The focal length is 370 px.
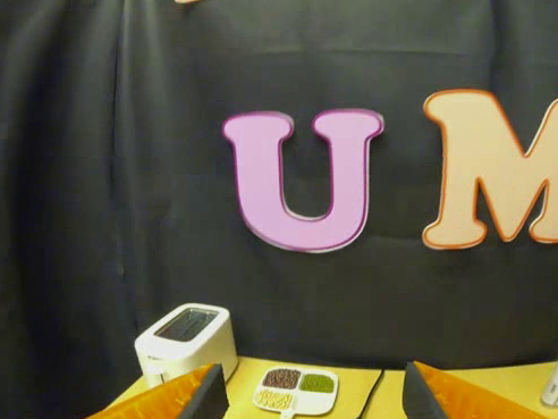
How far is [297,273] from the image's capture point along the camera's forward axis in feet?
2.33

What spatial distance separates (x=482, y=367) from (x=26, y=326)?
0.98m

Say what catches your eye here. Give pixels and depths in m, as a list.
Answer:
- divided dish (295, 391): 0.636 m
- white toaster (187, 341): 0.602 m

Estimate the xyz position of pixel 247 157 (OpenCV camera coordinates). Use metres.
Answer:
(-0.063, -0.116, 0.706)

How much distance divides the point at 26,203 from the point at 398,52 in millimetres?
792

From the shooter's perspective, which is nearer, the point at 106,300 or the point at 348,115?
the point at 348,115

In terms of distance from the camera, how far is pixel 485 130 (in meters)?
0.55

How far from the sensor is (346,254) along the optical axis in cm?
67.5

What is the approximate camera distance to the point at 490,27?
512 mm

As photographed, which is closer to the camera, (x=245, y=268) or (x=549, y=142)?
(x=549, y=142)

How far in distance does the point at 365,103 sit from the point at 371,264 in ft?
1.11

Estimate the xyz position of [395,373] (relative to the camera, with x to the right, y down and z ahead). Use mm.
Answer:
(241, 401, 679)

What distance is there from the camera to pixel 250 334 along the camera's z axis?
0.77 meters

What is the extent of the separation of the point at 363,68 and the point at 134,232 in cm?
64.1

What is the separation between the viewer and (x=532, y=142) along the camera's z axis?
0.53 meters

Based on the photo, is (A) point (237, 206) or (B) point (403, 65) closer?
(B) point (403, 65)

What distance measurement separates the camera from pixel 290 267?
71.3 cm

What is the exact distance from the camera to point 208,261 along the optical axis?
2.527ft
